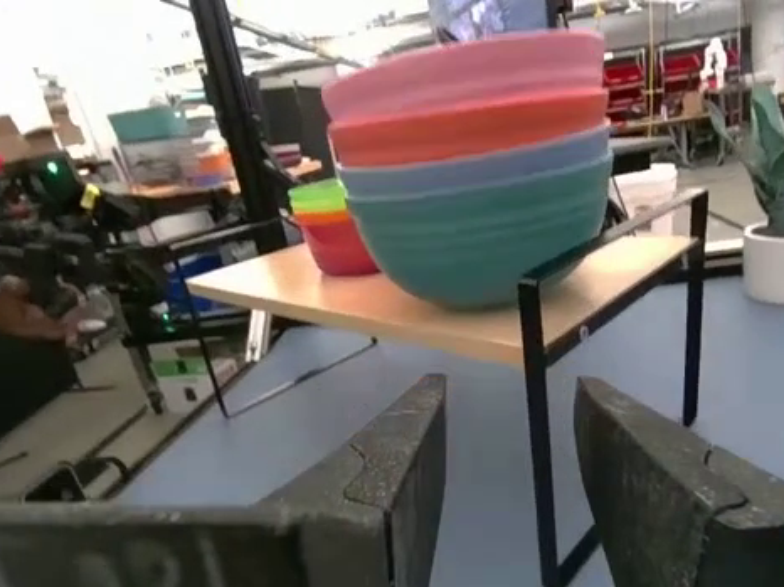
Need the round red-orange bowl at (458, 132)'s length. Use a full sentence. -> In real life, the round red-orange bowl at (458, 132) is about 13.5cm long.
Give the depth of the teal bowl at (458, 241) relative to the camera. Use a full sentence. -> The picture puts the teal bowl at (458, 241) at a depth of 25.8cm.
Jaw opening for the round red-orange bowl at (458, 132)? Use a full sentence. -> A grasp on the round red-orange bowl at (458, 132) requires a jaw opening of about 2.0cm.
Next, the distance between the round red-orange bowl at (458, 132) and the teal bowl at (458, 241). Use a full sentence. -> The straight-line distance between the round red-orange bowl at (458, 132) and the teal bowl at (458, 241) is 5.0cm.
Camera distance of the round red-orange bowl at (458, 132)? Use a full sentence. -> Seen from the camera, the round red-orange bowl at (458, 132) lies at a depth of 23.6cm.
